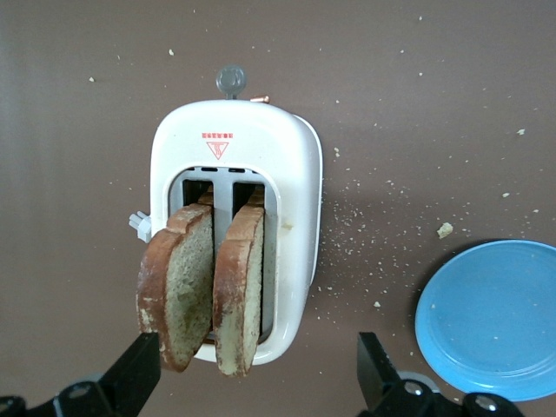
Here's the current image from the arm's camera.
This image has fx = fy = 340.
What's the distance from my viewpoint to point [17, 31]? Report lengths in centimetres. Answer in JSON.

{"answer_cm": 43.0}

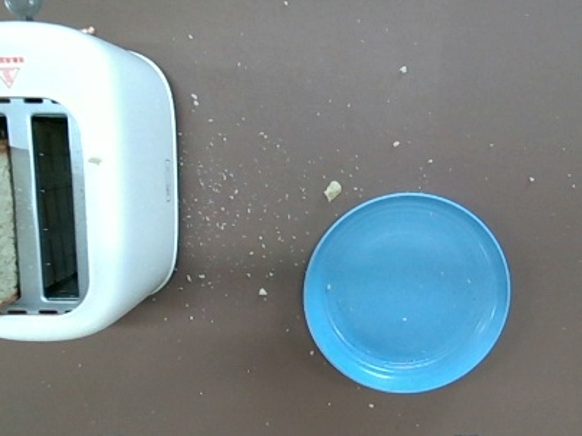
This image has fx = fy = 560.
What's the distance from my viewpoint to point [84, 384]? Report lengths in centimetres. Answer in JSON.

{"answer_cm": 57.9}

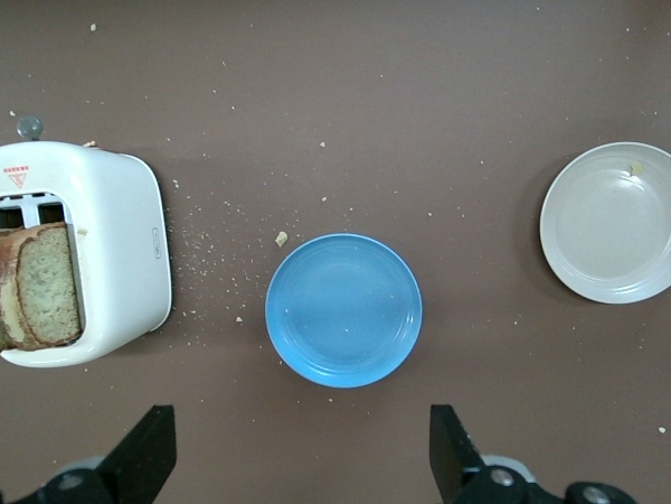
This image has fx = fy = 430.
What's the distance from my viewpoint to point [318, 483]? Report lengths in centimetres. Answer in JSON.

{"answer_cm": 59.3}

